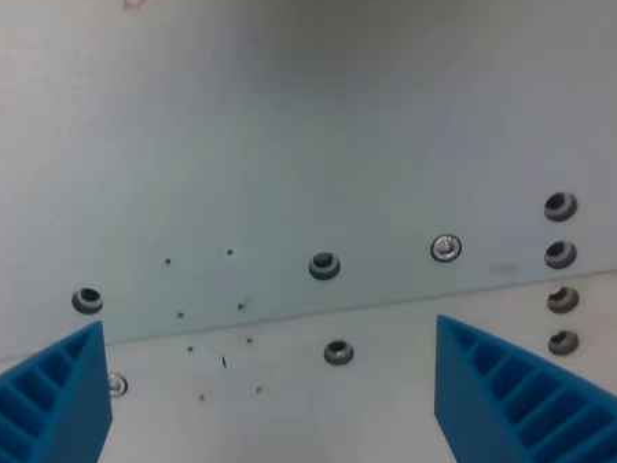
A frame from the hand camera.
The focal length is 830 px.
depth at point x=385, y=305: 50.3cm.
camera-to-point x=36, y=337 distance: 49.6cm.
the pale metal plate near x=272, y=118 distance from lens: 45.2cm.
